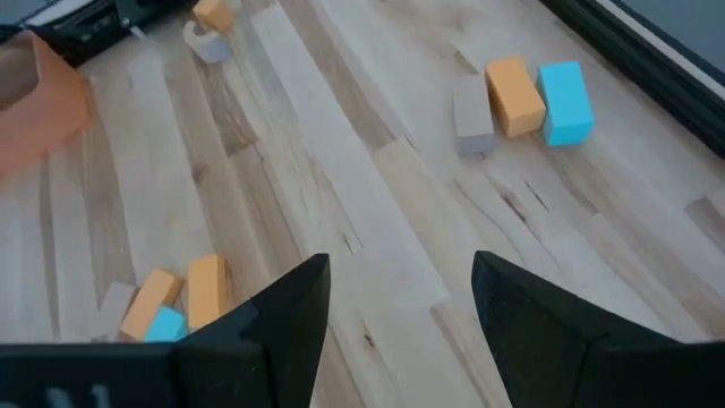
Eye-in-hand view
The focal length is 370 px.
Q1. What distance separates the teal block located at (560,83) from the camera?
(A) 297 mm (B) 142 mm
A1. A

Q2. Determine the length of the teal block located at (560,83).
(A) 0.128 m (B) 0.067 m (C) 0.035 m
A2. B

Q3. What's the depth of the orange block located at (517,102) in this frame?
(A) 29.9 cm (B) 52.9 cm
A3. A

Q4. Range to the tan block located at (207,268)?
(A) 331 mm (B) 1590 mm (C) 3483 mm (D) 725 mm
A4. A

